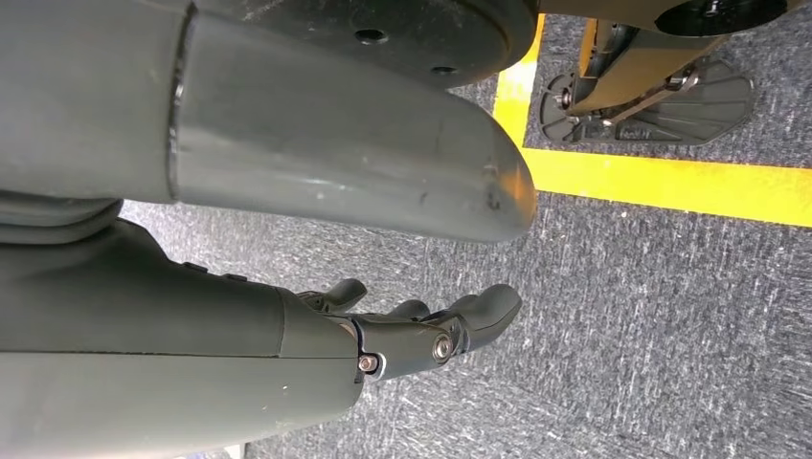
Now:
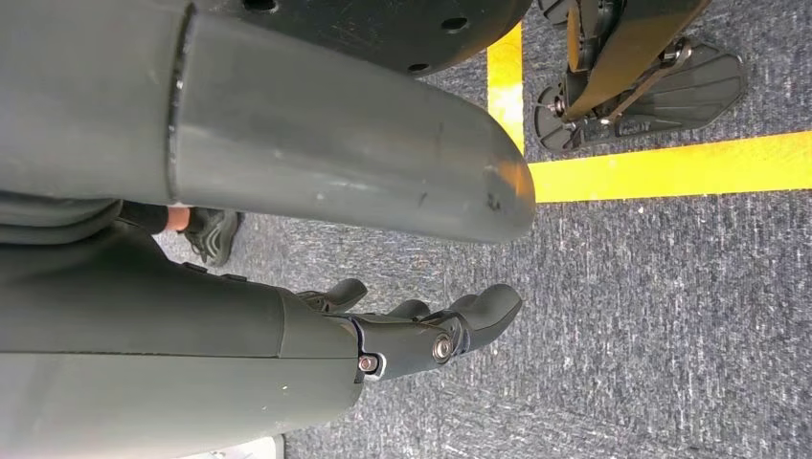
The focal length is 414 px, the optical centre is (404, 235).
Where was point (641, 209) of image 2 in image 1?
[624, 214]
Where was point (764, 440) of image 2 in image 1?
[684, 439]
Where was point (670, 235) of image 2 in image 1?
[646, 244]
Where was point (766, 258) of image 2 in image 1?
[727, 281]
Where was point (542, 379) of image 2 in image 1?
[501, 354]
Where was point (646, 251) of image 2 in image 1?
[620, 255]
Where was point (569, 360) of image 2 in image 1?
[528, 341]
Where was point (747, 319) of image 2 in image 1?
[696, 333]
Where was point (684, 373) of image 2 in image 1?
[629, 371]
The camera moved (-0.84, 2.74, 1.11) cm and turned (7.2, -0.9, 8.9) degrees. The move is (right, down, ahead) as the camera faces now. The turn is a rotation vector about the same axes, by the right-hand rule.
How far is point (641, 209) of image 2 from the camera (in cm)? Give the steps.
Same point in image 1: (624, 214)
Lens distortion: small
Corrected for the turn = (624, 214) rotated by (-7.2, 0.9, -8.9) degrees = (630, 231)
Disparity in y = 231 - 209 = 22 px
Pixels from centre = 231 - 235 = -4 px
Depth = (focal length * move down - pixels from centre * move ahead) / disparity = (414 * 2.74 - (-4) * 1.11) / 22 = (1134.36 - (-4.44)) / 22 = 1138.8 / 22 = 51.8 cm
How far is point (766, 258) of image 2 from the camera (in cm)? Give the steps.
Same point in image 1: (727, 281)
Lens distortion: small
Corrected for the turn = (727, 281) rotated by (-7.2, 0.9, -8.9) degrees = (750, 282)
Disparity in y = 282 - 258 = 24 px
Pixels from centre = 282 - 235 = 47 px
Depth = (focal length * move down - pixels from centre * move ahead) / disparity = (414 * 2.74 - 47 * 1.11) / 24 = (1134.36 - 52.17) / 24 = 1082.19 / 24 = 45.1 cm
